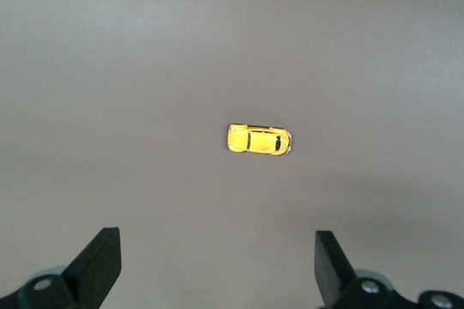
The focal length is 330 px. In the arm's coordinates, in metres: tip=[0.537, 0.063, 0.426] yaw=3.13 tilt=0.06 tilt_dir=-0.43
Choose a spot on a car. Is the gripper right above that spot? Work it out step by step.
Car: pixel (259, 139)
Going straight down, the gripper lands at: (246, 128)
Error right in the picture ≈ 0.022 m
Error up in the picture ≈ -0.017 m
Picture right, in the arm's axes = (cos(yaw), sin(yaw)) = (cos(3.13), sin(3.13)) = (-1.000, 0.012)
Picture up, in the arm's axes = (-sin(yaw), cos(yaw)) = (-0.012, -1.000)
Move = error right × picture right + error up × picture up = 0.022 × (-1.000, 0.012) + (-0.017) × (-0.012, -1.000) = (-0.022, 0.017) m
Target = tip + move = (0.537, 0.063) + (-0.022, 0.017) = (0.515, 0.080) m
Length of the move = √((-0.022)² + 0.017²) = 0.028 m
Lined up (within 0.02 m)? 0.028 ≥ 0.02, so no
